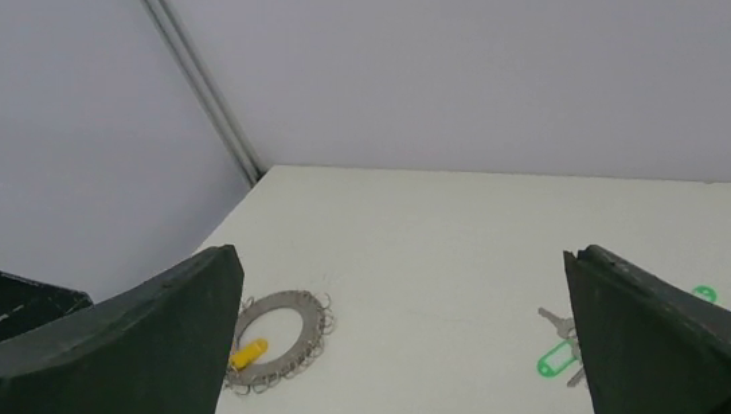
Range to pixel (453, 261)? Answer in a sentence.
Answer:
I'd say 0.708 meters.
what is distance of pixel (200, 355) to the camera
Tell me briefly.
Answer:
About 0.124 meters.
Give the 3D distance separating pixel (200, 355) and pixel (637, 137). Tell me briefly.
Answer:
Somewhere around 0.648 meters.
Between pixel (261, 241) and pixel (432, 18), which is nearer the lens? Answer in a sentence.
Answer:
Pixel (432, 18) is nearer.
Depth of pixel (637, 137) from the viewer? Tell me briefly.
Answer:
Around 0.655 meters.
Which object lies further away from the lens, pixel (211, 176) or pixel (444, 230)? Tell me briefly.
Answer:
Pixel (211, 176), by depth.
How far are pixel (261, 241) and pixel (432, 18) from each other? Tell me briefly.
Answer:
0.416 meters
Estimate the true distance between pixel (453, 261) and pixel (211, 176). Answer in a sentence.
Answer:
The distance is about 0.499 meters.
